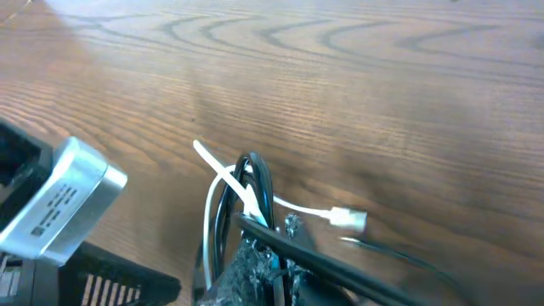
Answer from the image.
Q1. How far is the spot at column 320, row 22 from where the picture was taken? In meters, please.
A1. Approx. 0.395 meters

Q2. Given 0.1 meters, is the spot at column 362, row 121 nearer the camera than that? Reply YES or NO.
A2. NO

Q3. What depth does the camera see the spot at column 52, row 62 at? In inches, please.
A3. Approx. 20.5 inches

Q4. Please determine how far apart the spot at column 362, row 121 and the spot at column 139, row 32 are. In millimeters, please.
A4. Approx. 436 millimeters

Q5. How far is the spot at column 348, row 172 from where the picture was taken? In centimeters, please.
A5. Approx. 26.8 centimeters

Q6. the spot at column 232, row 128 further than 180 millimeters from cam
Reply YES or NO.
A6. YES

